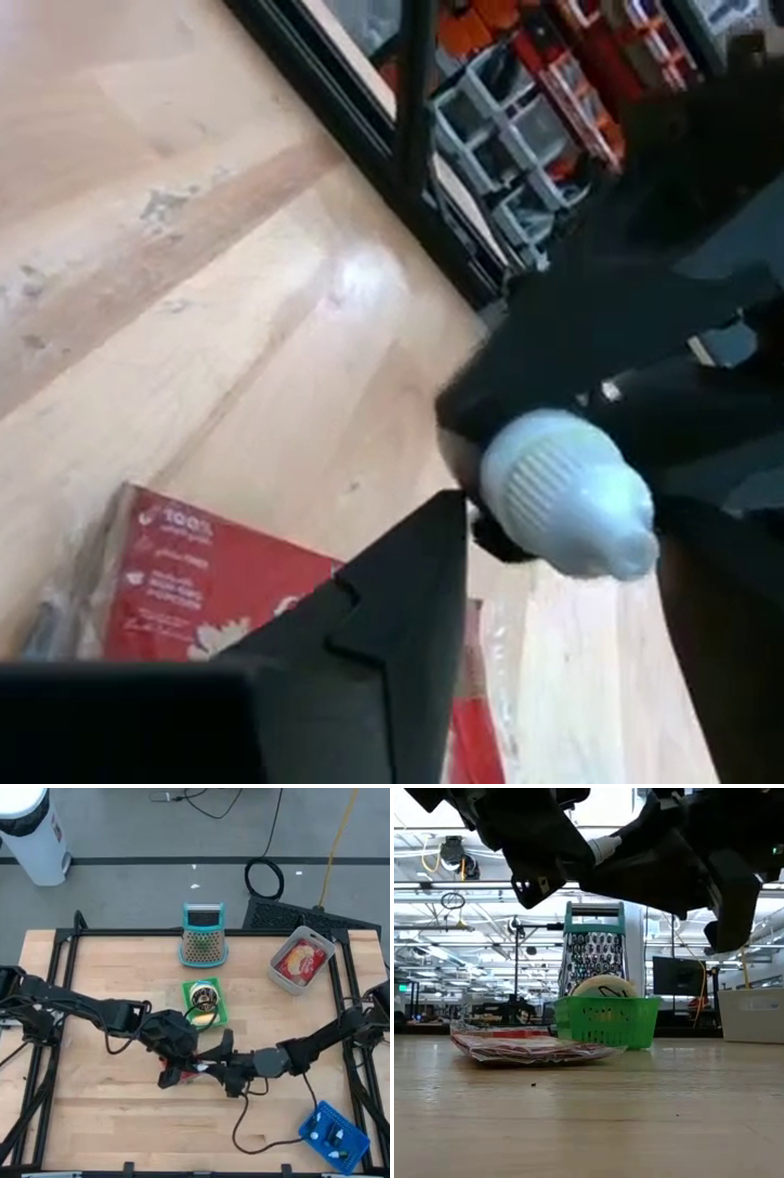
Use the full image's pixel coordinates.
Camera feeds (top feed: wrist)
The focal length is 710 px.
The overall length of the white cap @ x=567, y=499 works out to 2.4 cm.
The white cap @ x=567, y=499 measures 1.7 cm across.
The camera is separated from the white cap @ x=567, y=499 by 8.3 cm.
